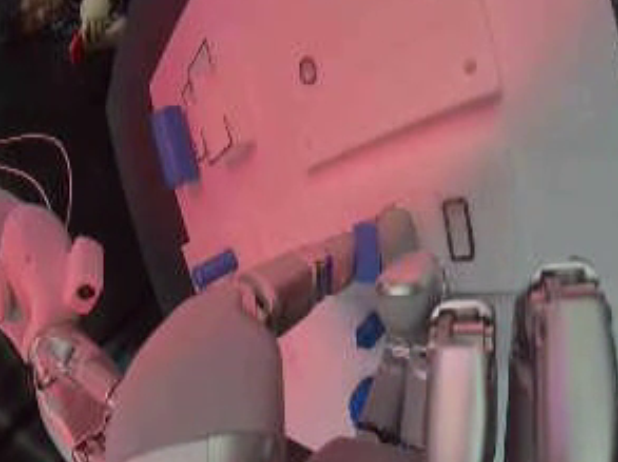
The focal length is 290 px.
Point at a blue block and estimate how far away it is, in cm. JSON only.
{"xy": [171, 131], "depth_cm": 22.1}
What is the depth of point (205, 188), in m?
0.248
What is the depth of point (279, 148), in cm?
17.3
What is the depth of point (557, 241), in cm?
9.7
